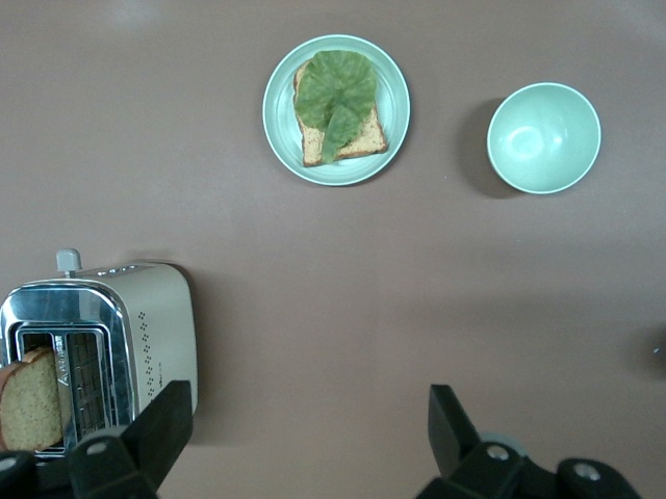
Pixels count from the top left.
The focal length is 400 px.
distance from camera to the spot at <597, 430>: 0.576 m
the spot at <125, 166> depth (from camera): 0.598 m
point-to-point distance the spot at <398, 127>–the spot at <23, 291>: 0.487 m
